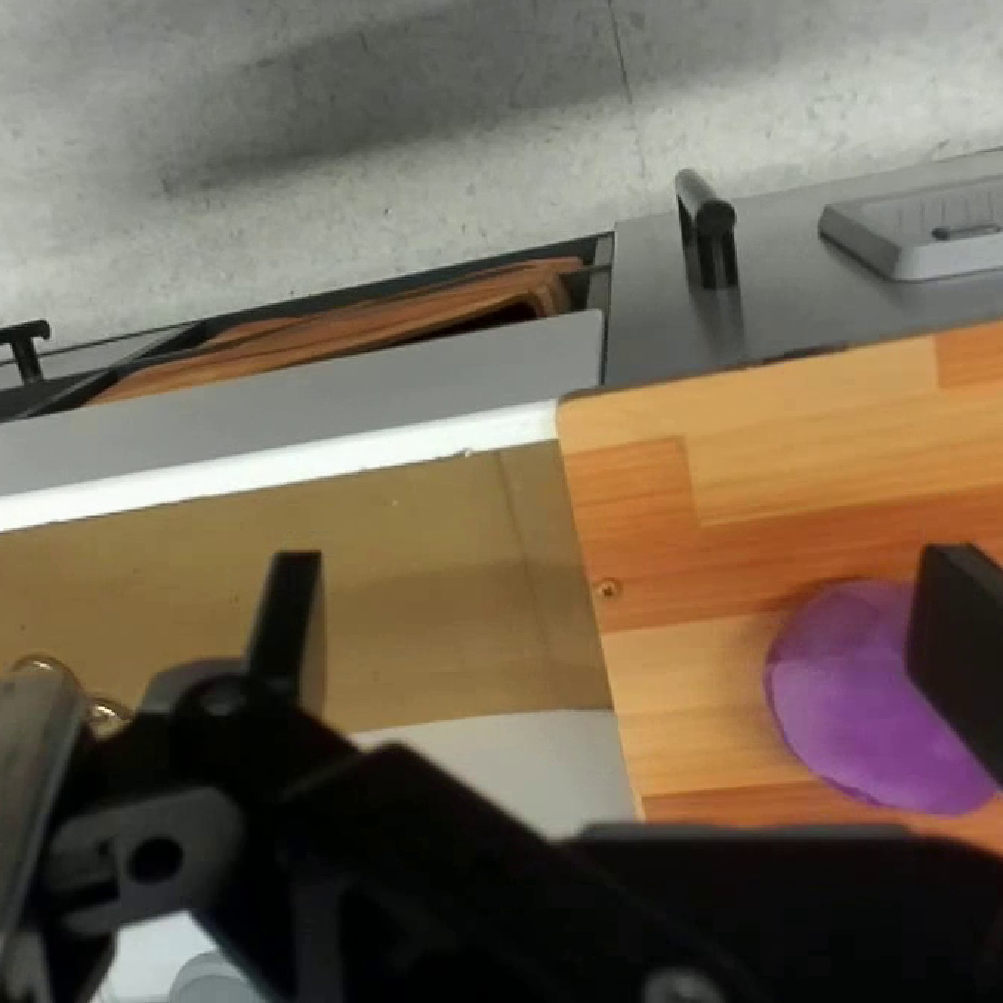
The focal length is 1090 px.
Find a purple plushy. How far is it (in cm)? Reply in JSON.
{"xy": [860, 724], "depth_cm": 31.2}
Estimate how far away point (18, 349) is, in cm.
81.4
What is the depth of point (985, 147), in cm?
84.4
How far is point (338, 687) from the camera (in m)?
0.483
